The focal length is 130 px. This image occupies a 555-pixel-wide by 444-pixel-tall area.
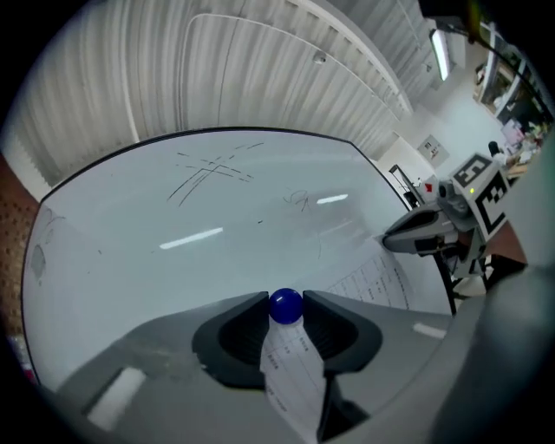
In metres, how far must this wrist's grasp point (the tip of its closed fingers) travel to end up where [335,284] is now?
0.085

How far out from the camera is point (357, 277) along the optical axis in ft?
0.551

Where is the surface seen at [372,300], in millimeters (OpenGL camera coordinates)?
(139, -116, -154)

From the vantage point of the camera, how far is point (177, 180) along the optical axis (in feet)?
0.525

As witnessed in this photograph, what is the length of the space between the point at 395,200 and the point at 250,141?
457 millimetres

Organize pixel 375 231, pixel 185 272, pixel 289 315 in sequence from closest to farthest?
pixel 289 315 < pixel 185 272 < pixel 375 231

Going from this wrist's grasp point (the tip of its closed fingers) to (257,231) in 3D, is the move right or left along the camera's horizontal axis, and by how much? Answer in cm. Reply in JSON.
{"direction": "left", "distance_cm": 3.5}

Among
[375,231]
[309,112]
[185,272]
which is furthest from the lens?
[309,112]

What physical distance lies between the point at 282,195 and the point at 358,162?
1.148 feet

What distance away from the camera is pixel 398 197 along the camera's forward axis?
36.1 cm

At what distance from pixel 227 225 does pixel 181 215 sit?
61 millimetres

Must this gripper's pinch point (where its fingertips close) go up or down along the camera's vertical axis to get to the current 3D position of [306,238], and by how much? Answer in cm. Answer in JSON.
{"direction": "up", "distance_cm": 3.2}

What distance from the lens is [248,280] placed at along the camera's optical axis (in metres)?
0.135

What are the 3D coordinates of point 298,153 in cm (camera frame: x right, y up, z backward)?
(4.4, 15.7, -27.5)

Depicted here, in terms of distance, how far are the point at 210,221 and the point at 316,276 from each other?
0.487ft

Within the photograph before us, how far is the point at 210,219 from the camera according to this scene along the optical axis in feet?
0.491

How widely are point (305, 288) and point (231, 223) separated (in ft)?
0.391

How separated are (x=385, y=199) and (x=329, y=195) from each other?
22.2 cm

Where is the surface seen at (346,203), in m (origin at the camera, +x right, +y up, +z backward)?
(0.133, 0.039, -0.240)

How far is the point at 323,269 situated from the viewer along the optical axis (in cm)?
16.1

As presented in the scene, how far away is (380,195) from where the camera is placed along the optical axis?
1.022 feet

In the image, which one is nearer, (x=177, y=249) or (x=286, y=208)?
(x=177, y=249)

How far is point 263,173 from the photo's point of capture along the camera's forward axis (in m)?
0.213

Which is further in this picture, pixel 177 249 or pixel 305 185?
pixel 305 185

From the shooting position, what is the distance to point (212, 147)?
211 mm

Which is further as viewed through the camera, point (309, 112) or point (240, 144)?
point (309, 112)

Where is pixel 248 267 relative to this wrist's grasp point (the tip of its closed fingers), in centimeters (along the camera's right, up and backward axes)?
(-4.2, 0.4, -2.8)
